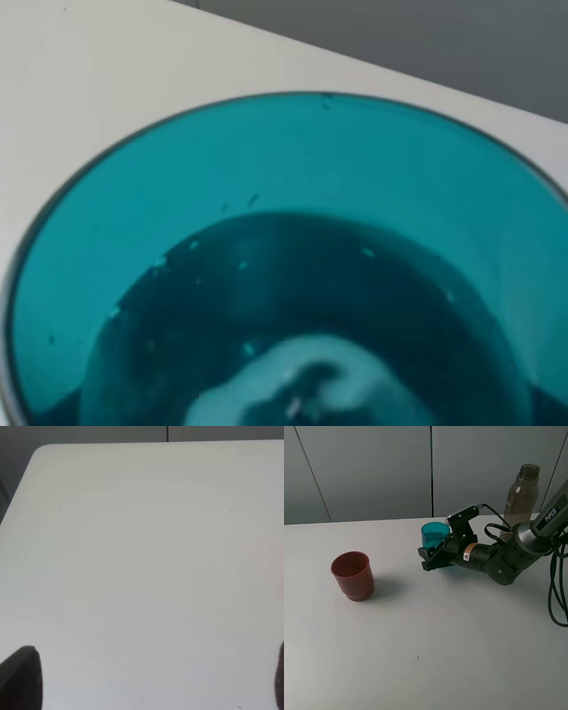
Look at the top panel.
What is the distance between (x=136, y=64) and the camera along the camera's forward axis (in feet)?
0.94

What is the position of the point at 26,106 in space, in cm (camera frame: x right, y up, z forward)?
(-12.7, 5.3, 26.7)

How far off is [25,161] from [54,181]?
22mm

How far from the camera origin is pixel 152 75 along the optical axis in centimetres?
27.9

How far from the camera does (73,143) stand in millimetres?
246

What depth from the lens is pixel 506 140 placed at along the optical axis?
230 mm

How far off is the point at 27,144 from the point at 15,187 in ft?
0.09

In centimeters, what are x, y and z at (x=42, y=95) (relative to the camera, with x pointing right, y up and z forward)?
(-12.1, 5.9, 27.2)

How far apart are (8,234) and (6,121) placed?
0.249ft

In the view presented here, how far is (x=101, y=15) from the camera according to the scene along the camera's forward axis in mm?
323

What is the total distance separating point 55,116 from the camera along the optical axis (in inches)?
10.22

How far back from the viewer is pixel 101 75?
28.1 centimetres

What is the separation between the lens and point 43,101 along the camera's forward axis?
269mm

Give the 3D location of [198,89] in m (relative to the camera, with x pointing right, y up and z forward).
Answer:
(-0.043, 0.061, 0.268)

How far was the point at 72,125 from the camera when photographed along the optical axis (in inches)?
10.03
